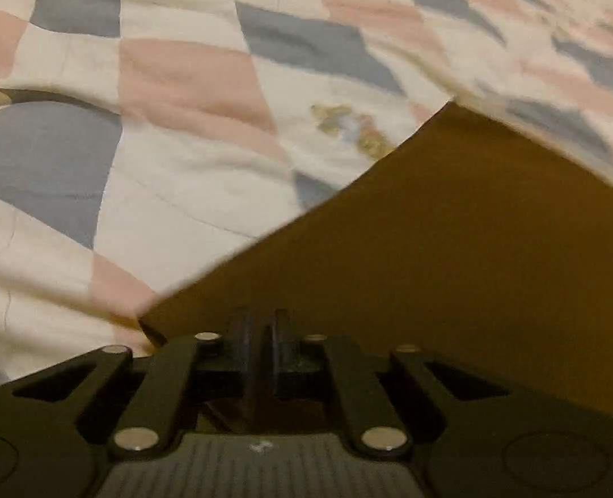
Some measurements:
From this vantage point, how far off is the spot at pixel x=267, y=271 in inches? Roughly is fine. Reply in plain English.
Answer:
Maybe 7 inches.
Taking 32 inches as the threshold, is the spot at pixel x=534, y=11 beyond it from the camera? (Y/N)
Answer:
N
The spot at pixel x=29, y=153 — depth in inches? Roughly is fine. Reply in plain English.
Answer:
It's roughly 9 inches from the lens.
